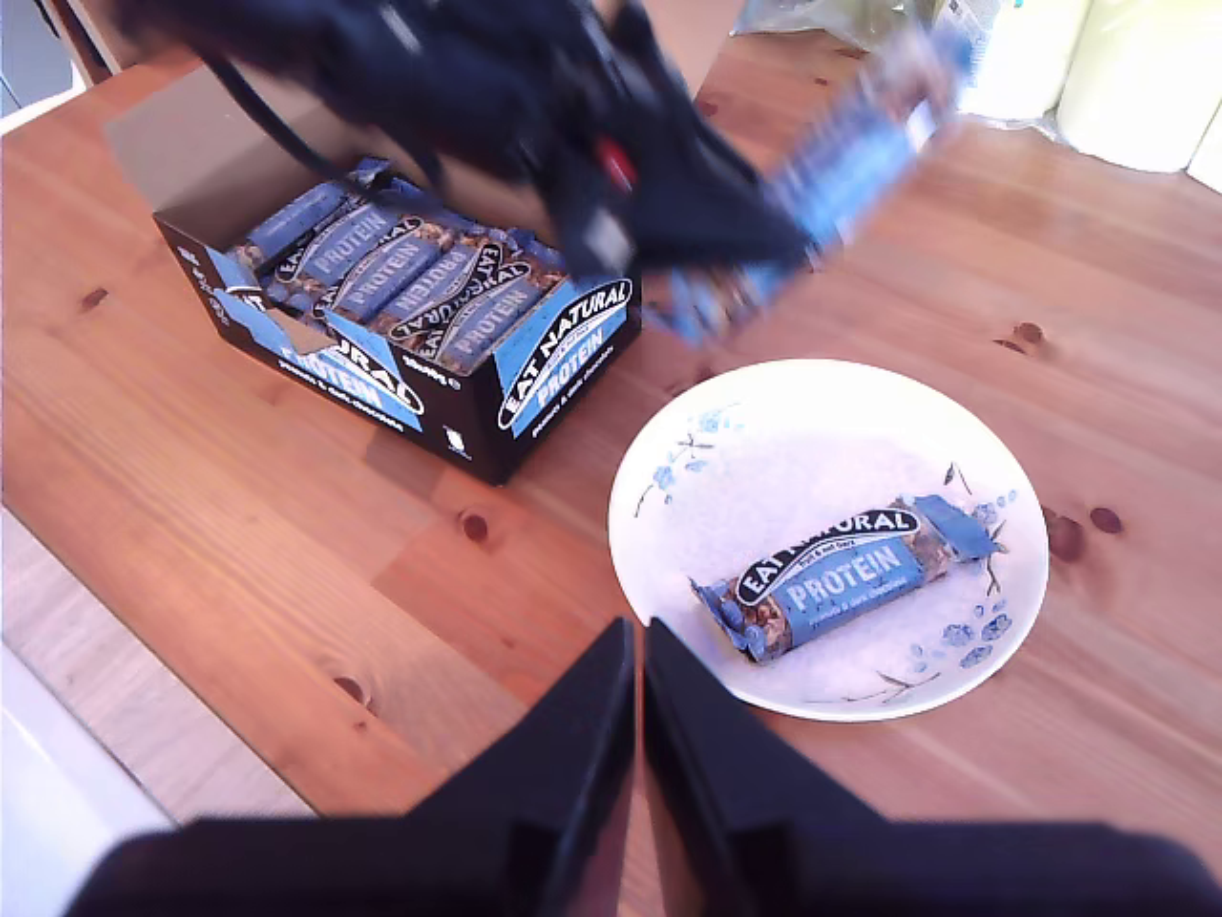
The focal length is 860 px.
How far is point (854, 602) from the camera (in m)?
0.379
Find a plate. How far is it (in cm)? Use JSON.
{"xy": [770, 453], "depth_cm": 44.9}
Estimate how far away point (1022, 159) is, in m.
0.605
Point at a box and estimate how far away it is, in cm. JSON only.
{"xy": [205, 167], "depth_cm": 50.8}
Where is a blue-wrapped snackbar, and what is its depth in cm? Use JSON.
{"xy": [884, 553], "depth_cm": 38.9}
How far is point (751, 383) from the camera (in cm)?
44.8
